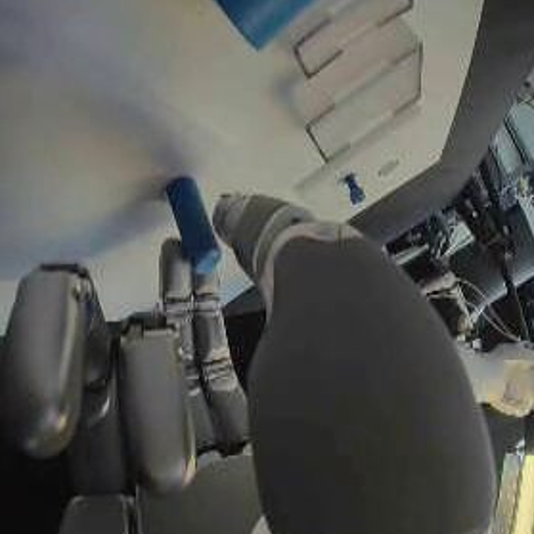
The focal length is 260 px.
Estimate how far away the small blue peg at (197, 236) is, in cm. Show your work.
Actual size ≈ 4.5 cm
Edges: (178, 179), (208, 270)
Apparent size = √((208 − 178)² + (270 − 179)²) = 96 px
Depth = focal length × actual size / apparent size = 260 × 4.5 / 96 = 12.2 cm
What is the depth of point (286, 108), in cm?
12.4
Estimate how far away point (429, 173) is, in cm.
31.2
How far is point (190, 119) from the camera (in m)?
0.104
